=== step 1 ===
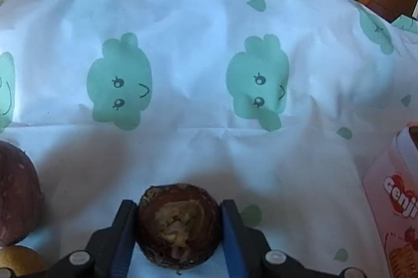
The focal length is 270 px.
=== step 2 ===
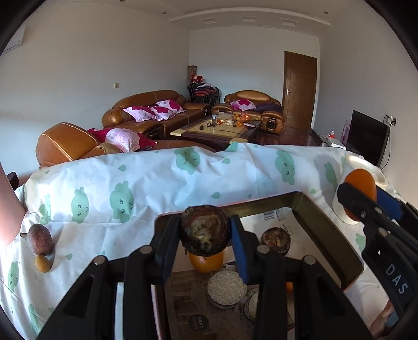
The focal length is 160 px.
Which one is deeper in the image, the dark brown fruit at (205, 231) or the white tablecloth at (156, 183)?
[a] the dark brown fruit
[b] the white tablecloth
b
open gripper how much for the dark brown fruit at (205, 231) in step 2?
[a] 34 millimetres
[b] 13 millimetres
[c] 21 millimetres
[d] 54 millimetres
a
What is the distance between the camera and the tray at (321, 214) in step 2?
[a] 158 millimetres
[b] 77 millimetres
a
